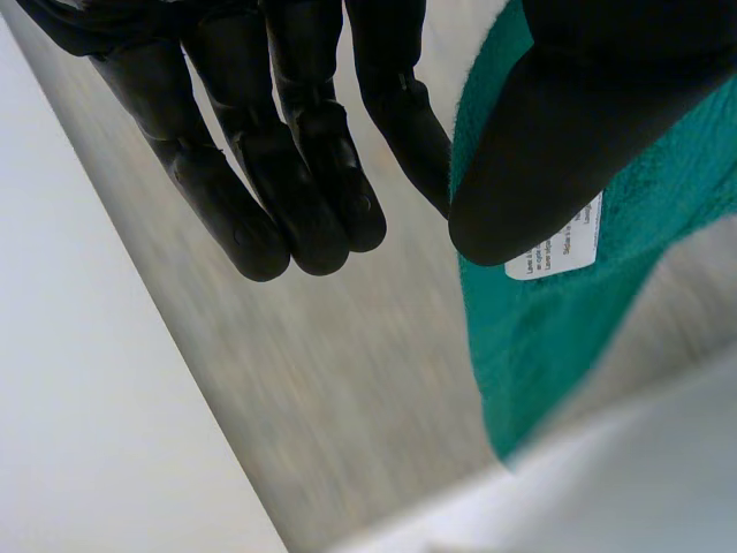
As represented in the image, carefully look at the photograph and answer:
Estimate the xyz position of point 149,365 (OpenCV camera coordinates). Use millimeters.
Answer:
(-251, 97, 511)

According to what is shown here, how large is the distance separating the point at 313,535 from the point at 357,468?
10.1cm

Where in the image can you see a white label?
(559, 247)

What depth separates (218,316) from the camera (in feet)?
1.74

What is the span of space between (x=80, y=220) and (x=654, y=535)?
2.080 feet

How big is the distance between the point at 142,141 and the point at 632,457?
2.077 ft

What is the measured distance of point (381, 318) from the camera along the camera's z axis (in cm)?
53.8

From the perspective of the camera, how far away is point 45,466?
0.51 meters

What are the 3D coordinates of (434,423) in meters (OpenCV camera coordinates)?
(0.079, 0.175, 0.551)

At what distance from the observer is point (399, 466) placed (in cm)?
55.3

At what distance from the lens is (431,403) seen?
549mm

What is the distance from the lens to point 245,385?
538 millimetres

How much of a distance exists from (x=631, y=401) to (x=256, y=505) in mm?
475

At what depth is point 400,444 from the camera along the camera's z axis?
0.55 m

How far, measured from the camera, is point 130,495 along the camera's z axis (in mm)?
517
